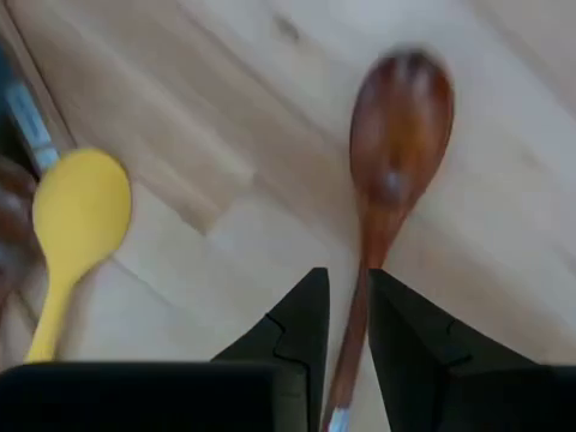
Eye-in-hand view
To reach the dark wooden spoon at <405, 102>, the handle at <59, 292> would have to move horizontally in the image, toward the right.
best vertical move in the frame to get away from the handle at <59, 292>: up
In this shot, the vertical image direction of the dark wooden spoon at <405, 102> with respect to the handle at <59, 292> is up.
